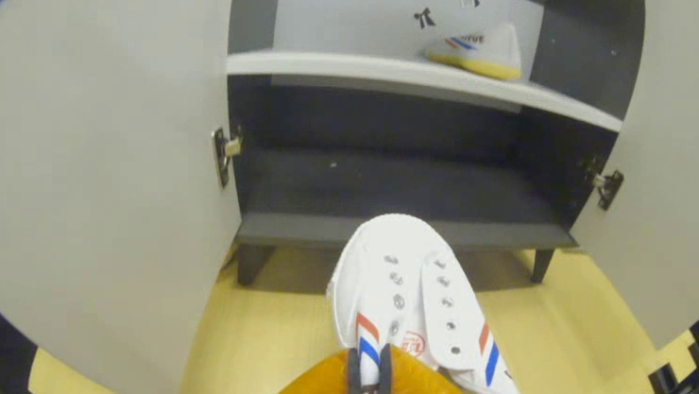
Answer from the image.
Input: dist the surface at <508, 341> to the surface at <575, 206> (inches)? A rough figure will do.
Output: 10 in
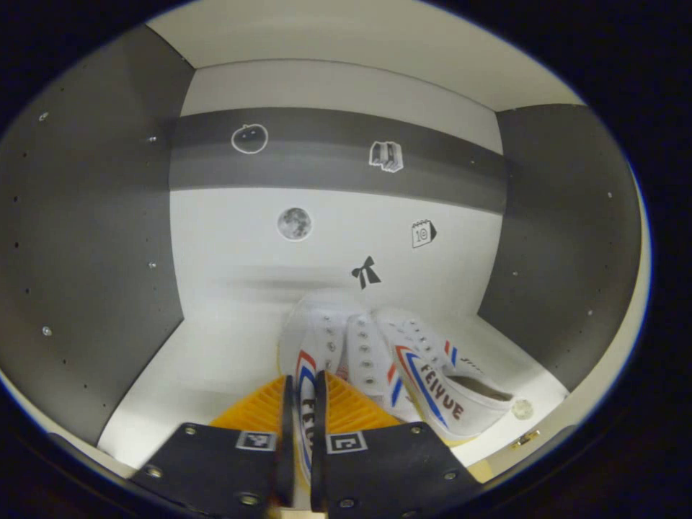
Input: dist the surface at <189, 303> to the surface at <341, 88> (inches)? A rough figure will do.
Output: 14 in
